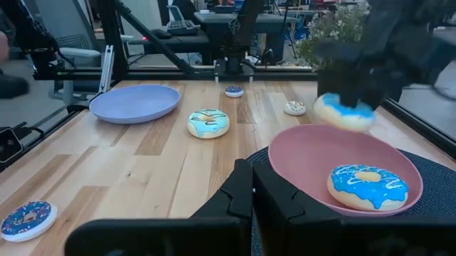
> The dark blue sprinkled donut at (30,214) stays put; if you carried the pink plate at (312,148) there, would you move it right or left across the image?
Left
> If someone dragged the dark blue sprinkled donut to the pink plate at (312,148), would that drag bring the object closer to the camera or farther from it?
Farther
> For the pink plate at (312,148) to reach the dark blue sprinkled donut, which vertical direction in the image does it need to move?
Down
